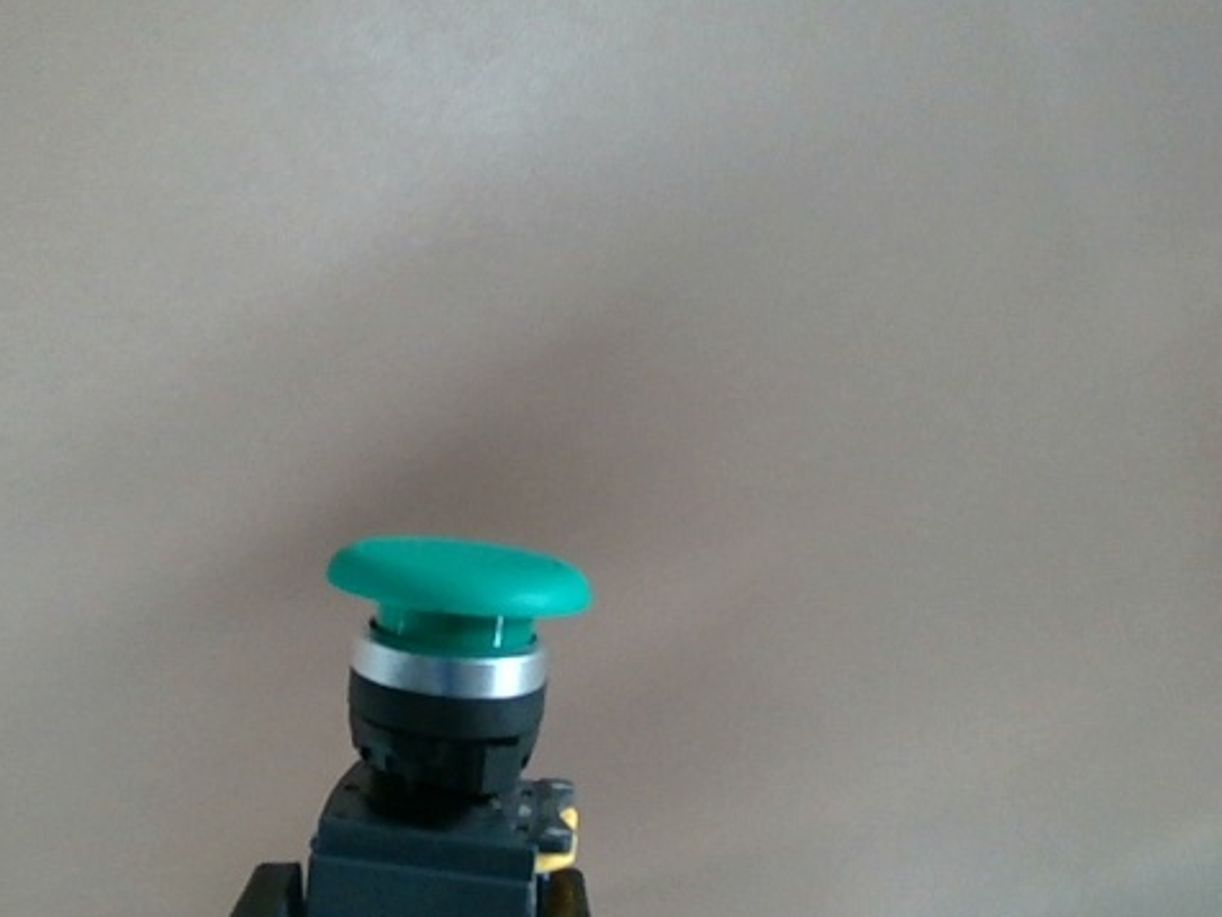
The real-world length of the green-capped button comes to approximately 3.5 centimeters.
